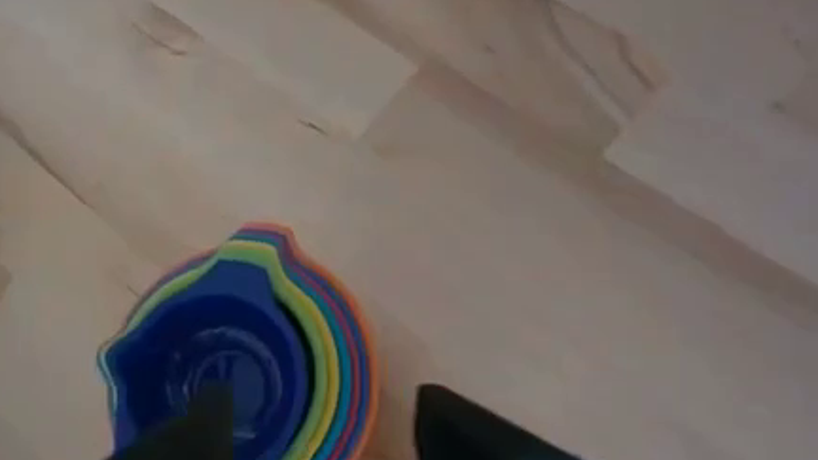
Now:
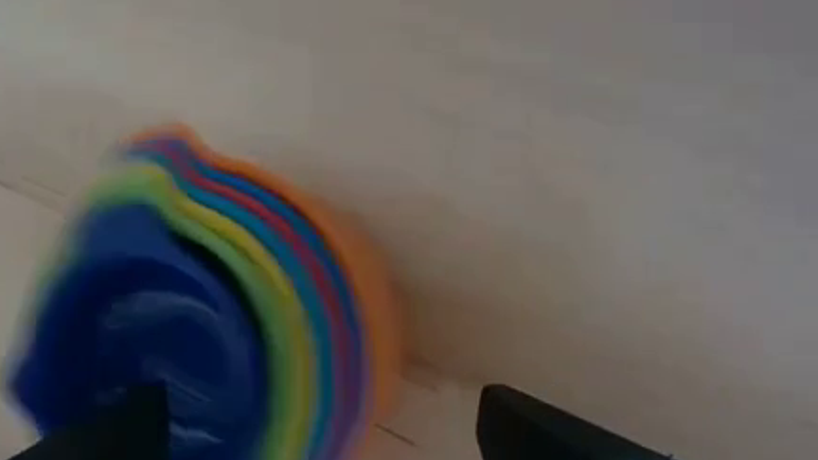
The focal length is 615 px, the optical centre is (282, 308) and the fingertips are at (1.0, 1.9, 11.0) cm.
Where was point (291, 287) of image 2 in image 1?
[337, 358]
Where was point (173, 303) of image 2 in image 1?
[250, 342]
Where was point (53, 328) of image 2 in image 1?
[158, 329]
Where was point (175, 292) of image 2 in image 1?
[255, 335]
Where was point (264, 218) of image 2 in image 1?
[333, 308]
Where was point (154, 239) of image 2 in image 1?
[262, 293]
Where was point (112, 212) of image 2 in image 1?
[235, 266]
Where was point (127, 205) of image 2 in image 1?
[247, 264]
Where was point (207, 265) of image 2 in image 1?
[292, 324]
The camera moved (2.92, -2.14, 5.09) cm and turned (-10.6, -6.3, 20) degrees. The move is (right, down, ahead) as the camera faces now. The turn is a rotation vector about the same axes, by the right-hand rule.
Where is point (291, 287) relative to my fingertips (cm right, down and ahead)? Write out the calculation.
Match in image 1: (337, 358)
Lens distortion: small
With the camera's turn undone = (337, 358) rotated by (10.6, 6.3, -20) degrees = (400, 212)
Shift in x = 400 − 291 = 109 px
Pixels from centre = 400 − 282 = 118 px
Depth = (focal length × move right − pixels from centre × move ahead) / shift = (615 × 2.92 − 118 × 5.09) / 109 = (1795.8 − 600.62) / 109 = 1195.18 / 109 = 11.0 cm
Right of the camera = (x − centre x) × depth / focal length = (291 − 282) × 11.0 / 615 = 0.2 cm
Down from the camera = (y − centre y) × depth / focal length = (287 − 308) × 11.0 / 615 = -0.4 cm
From the fingertips = (right, down, depth) − fingertips = (0.2, -0.4, 11.0) − (1.0, 1.9, 11.0) = (-0.8, -2.3, 0.0) cm
Between the fingers? no
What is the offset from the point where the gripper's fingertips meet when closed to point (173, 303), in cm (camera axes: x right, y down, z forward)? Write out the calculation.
Match in image 1: (250, 342)
Lens distortion: small
With the camera's turn undone = (250, 342) rotated by (10.6, 6.3, -20) degrees = (310, 227)
Shift in x = 310 − 173 = 137 px
Pixels from centre = 310 − 282 = 28 px
Depth = (focal length × move right − pixels from centre × move ahead) / shift = (615 × 2.92 − 28 × 5.09) / 137 = (1795.8 − 142.52) / 137 = 1653.28 / 137 = 12.1 cm
Right of the camera = (x − centre x) × depth / focal length = (173 − 282) × 12.1 / 615 = -2.1 cm
Down from the camera = (y − centre y) × depth / focal length = (303 − 308) × 12.1 / 615 = -0.1 cm
From the fingertips = (right, down, depth) − fingertips = (-2.1, -0.1, 12.1) − (1.0, 1.9, 11.0) = (-3.1, -2.0, 1.1) cm
Between the fingers? no
